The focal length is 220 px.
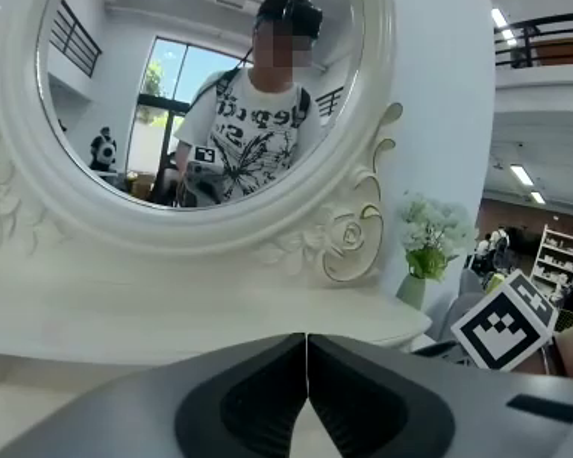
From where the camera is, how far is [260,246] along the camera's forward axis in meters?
0.30

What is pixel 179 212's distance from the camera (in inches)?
9.93

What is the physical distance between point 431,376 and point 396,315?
0.29 meters

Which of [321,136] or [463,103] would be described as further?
[463,103]

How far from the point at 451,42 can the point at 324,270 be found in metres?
0.64

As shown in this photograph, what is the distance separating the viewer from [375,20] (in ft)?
0.86

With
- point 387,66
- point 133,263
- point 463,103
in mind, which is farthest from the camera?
point 463,103

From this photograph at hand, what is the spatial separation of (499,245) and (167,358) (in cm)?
618.4

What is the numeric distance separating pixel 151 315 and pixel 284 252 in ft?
0.60

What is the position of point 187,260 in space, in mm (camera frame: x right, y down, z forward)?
(-121, 38, 266)

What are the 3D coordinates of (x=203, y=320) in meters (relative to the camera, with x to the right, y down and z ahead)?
(-0.094, 0.102, 0.240)

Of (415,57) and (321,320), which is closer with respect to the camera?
(321,320)

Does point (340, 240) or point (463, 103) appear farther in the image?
point (463, 103)

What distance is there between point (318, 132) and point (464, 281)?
1.18 m

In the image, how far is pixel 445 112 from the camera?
16.43 inches

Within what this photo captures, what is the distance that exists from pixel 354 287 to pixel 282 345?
30.9cm

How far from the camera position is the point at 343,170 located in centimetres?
30.3

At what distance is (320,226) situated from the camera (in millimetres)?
324

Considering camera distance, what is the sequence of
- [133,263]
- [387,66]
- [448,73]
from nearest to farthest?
[133,263] → [387,66] → [448,73]

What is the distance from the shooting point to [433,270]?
1.137ft

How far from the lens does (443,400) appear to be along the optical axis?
0.05 m

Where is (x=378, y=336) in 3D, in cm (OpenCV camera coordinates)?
(11.1, 13.3, 24.9)

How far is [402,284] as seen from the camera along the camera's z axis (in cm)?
41.6
